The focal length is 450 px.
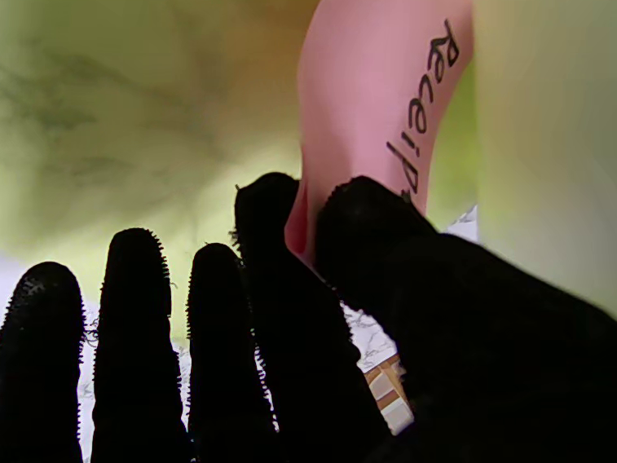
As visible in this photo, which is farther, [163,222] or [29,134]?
[163,222]

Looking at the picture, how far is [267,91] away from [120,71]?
53mm

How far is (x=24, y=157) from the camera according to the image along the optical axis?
0.394ft

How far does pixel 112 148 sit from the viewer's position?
0.443 feet

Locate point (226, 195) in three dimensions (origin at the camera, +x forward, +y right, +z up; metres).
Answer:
(0.181, -0.034, 0.015)

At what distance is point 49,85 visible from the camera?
0.110 m

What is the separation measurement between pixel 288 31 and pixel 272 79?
0.66 inches

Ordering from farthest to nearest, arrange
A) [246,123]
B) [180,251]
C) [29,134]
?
[180,251] > [246,123] > [29,134]

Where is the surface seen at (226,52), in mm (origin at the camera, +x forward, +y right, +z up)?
(135, -26, 56)

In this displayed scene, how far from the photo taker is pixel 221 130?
0.156 m

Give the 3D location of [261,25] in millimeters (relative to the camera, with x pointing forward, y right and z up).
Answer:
(136, -15, 64)

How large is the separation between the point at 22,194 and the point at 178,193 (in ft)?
0.179

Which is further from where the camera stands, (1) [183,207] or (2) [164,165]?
(1) [183,207]

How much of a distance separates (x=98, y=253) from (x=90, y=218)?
19mm

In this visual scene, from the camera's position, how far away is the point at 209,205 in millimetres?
179

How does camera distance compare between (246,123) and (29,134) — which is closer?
(29,134)

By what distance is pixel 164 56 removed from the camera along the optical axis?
0.124m

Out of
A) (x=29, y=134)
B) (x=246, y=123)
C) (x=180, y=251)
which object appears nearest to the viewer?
(x=29, y=134)

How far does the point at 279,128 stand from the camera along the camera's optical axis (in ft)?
0.563

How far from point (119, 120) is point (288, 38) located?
0.061m

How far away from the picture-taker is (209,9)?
0.123 m

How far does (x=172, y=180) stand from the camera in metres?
0.159

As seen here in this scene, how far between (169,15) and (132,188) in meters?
0.061
